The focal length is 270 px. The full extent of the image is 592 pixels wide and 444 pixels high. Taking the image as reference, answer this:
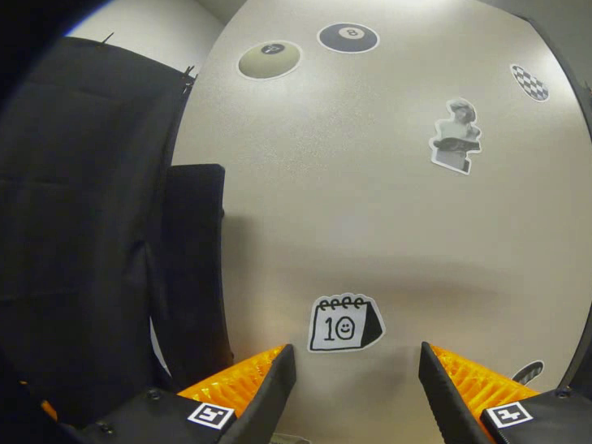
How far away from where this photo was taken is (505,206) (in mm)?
130

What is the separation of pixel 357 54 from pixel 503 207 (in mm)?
161

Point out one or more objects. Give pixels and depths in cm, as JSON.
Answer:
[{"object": "calendar sticker", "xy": [344, 323], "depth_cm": 13.8}, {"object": "cabinet door", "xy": [396, 210], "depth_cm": 13.9}]

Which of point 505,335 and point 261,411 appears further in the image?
point 505,335

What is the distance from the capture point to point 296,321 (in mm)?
141

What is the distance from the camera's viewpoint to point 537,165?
128mm

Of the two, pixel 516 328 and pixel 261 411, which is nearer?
pixel 261 411

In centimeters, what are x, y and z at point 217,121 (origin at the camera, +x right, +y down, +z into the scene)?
(-5.5, -7.4, 15.4)

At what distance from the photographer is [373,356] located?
13.5cm

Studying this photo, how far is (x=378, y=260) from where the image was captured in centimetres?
13.8

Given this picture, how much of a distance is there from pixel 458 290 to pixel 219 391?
14.8cm

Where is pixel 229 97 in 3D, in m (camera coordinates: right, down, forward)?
(-0.050, -0.094, 0.155)

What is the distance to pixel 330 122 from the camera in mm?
146

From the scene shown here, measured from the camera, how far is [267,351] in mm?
131

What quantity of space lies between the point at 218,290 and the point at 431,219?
128 millimetres

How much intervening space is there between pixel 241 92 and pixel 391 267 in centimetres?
15.9

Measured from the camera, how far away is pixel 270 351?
132mm
